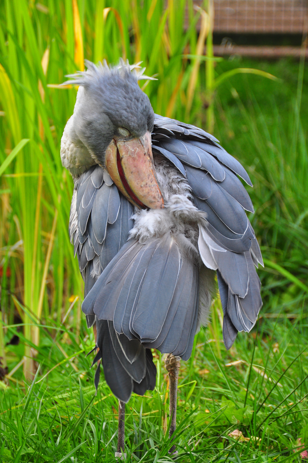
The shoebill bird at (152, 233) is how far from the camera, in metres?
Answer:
1.446
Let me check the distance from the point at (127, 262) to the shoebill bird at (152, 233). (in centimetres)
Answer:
9.4
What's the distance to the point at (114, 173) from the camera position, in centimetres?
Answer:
151.6
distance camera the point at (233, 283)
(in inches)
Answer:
55.9
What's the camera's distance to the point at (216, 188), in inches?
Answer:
58.8
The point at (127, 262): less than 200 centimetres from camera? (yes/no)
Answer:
yes
